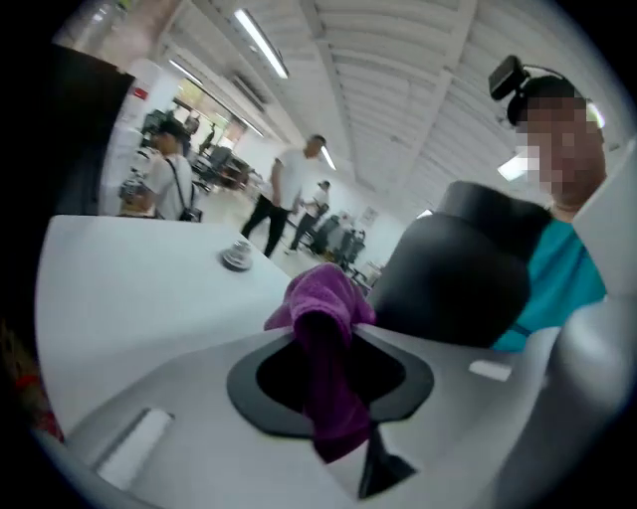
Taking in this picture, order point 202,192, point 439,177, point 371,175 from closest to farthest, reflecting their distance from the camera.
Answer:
1. point 439,177
2. point 202,192
3. point 371,175

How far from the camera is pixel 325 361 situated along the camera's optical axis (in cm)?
8.6

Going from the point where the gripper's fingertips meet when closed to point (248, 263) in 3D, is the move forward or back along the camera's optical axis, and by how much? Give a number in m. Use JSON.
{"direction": "forward", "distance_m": 0.282}

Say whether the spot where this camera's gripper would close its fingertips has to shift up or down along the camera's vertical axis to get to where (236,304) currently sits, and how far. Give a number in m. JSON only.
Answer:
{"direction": "down", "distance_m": 0.060}

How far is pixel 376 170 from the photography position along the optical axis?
3649 mm

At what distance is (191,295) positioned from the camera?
0.230 meters

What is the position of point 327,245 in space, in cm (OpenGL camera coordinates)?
(18.5, 18.0, -396.8)

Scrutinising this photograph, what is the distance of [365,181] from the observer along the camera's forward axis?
14.904 feet

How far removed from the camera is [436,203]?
10.196 ft

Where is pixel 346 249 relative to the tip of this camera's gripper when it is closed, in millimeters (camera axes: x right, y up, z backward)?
(602, 120, -3401)

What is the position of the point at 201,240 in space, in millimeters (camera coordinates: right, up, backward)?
(-353, 35, -377)

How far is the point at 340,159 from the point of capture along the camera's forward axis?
4126 mm

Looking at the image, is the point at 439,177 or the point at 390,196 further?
the point at 390,196

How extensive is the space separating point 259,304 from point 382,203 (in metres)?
4.986

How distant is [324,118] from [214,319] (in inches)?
158.89

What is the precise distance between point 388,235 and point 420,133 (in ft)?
10.670

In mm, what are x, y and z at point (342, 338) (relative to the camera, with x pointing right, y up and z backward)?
(14, -55, -88)

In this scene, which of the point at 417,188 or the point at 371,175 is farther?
the point at 371,175

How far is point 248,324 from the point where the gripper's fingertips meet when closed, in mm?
237

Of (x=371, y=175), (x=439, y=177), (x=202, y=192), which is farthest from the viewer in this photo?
(x=371, y=175)

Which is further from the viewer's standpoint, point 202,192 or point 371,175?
point 371,175

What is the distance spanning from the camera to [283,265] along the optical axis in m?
2.500

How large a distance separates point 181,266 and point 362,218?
4.781m

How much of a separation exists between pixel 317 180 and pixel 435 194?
3.476 meters

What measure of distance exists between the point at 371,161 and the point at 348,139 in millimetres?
854

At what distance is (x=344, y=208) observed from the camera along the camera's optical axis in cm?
467.1

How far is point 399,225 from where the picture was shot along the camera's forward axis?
14.591ft
